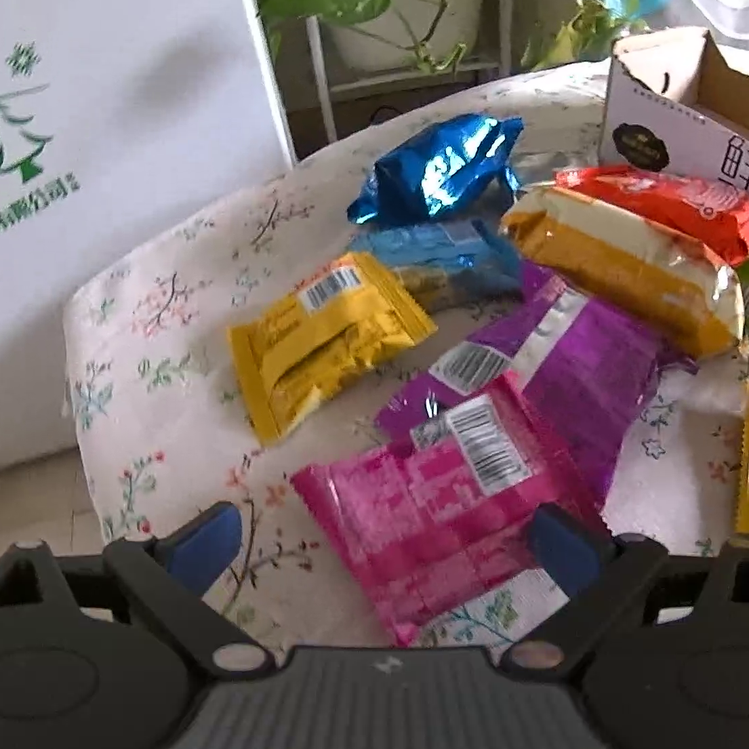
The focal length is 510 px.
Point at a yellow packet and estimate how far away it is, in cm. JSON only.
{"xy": [350, 317], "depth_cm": 20.6}
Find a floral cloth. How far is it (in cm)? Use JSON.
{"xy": [169, 446], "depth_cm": 21.4}
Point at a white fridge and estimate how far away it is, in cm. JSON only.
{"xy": [53, 97], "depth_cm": 23.7}
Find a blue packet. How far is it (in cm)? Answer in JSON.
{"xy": [452, 262], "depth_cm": 22.8}
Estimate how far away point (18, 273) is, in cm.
33.3
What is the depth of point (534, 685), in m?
0.051
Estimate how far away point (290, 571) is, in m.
0.175
